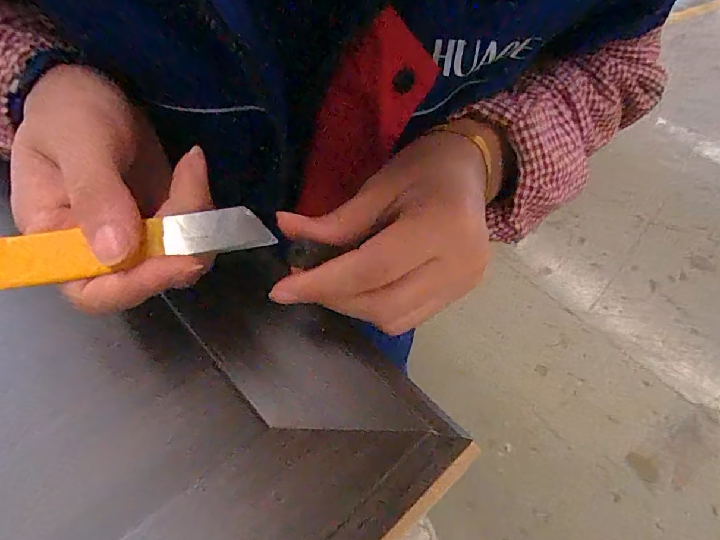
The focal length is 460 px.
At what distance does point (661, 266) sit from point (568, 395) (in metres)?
0.81

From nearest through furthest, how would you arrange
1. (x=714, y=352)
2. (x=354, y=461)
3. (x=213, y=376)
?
(x=354, y=461), (x=213, y=376), (x=714, y=352)

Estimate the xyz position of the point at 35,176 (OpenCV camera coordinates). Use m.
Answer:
(-0.124, -0.036, 0.180)

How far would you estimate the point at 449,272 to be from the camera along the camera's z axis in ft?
0.64

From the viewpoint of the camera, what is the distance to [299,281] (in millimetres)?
191

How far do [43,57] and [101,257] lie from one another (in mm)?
109

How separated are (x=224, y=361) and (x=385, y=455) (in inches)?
3.29

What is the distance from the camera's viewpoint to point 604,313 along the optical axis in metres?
1.59

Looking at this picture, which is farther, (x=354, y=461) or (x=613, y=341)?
(x=613, y=341)

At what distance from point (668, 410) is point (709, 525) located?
0.29 metres

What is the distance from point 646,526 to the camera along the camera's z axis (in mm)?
1128

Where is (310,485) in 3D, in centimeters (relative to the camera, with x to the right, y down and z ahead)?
(-1.9, 8.3, 17.8)

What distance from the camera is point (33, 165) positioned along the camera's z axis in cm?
18.0

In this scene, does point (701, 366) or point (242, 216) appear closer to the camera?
point (242, 216)

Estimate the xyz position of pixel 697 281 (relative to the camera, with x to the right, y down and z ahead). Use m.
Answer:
(1.270, 0.044, 1.705)

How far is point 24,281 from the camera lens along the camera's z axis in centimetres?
17.0

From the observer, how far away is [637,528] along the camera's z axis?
112.5 cm

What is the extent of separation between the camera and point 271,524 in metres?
0.17

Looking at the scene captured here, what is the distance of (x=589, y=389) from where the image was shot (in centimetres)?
133.7

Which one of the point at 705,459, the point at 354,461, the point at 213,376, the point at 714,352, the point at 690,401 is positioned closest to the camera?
the point at 354,461

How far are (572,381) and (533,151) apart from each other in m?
1.29

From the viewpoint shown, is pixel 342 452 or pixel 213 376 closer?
pixel 342 452
